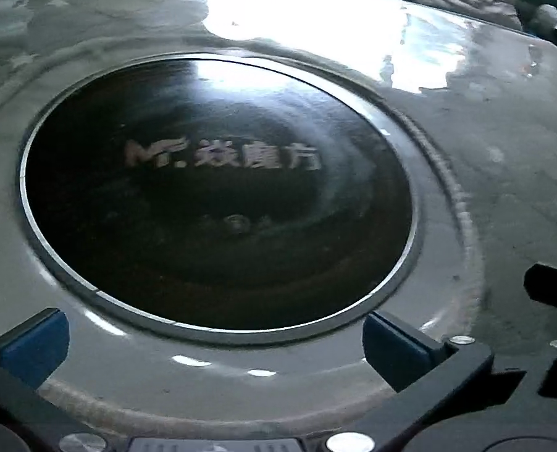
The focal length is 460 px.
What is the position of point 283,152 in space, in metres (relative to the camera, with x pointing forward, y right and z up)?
(0.285, 0.003, 0.046)

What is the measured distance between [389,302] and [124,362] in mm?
128

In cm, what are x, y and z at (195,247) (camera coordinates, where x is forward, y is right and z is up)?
(22.1, -4.0, -1.1)

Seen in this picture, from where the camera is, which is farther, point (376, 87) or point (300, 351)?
point (376, 87)

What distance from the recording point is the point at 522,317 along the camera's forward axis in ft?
0.755

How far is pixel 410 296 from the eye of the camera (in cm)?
22.6

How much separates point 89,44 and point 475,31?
1.662ft

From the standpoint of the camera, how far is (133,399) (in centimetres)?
16.3

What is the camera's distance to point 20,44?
31.5 centimetres

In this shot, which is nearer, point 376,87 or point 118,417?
point 118,417

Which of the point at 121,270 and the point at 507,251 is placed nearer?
the point at 121,270

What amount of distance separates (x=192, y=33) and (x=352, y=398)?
32.7cm

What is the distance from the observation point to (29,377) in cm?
10.9

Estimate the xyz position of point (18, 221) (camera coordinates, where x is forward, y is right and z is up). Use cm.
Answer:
(20.6, -13.1, 0.1)

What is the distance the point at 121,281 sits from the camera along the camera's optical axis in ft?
0.654

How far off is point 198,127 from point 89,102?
77mm

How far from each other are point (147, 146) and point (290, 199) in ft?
0.298

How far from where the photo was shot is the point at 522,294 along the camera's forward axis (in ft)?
0.790

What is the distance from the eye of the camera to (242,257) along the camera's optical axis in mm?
223

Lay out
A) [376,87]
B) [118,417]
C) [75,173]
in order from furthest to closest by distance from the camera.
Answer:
[376,87] > [75,173] > [118,417]

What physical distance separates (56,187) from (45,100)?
0.088 m

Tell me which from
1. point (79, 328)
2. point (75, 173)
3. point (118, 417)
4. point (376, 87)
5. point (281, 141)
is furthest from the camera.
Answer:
point (376, 87)

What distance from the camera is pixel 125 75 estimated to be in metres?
0.312
